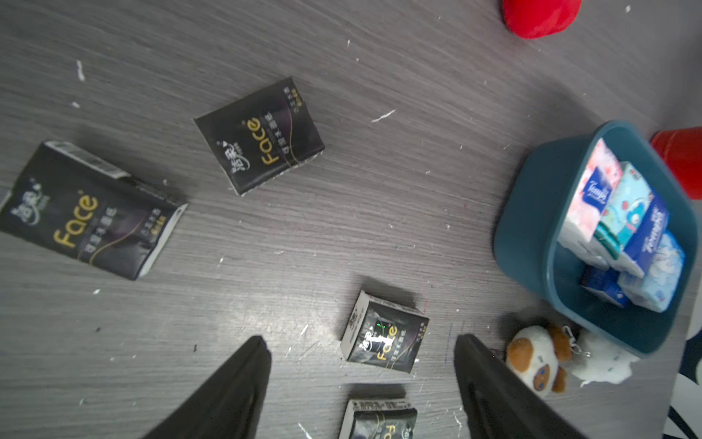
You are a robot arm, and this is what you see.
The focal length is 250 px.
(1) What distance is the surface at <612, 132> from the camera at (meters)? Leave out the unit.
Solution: 0.213
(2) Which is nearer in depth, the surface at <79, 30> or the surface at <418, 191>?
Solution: surface at <79, 30>
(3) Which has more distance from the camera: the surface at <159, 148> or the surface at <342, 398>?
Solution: surface at <342, 398>
